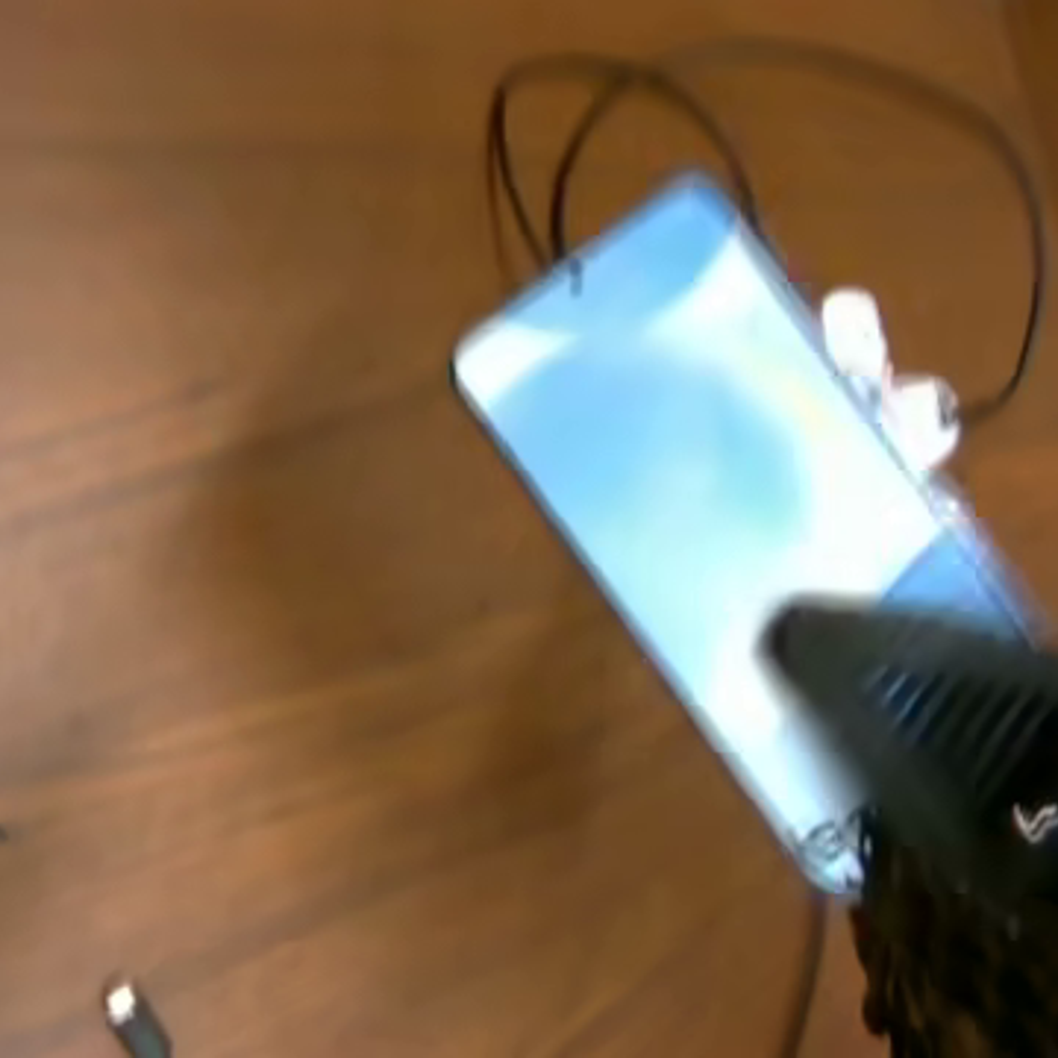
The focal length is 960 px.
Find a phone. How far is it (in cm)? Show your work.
Location: (721, 483)
Edge pixels: (631, 630), (888, 444)
Size in the image = sqrt((888 - 631)^2 + (630 - 444)^2) = 317 px
Physical size: about 7.1 cm
Depth = focal length * physical size / size in the image = 960 * 7.1 / 317 = 21.5 cm
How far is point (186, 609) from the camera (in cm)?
33.2
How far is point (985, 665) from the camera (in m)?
0.204
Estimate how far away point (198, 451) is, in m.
0.343
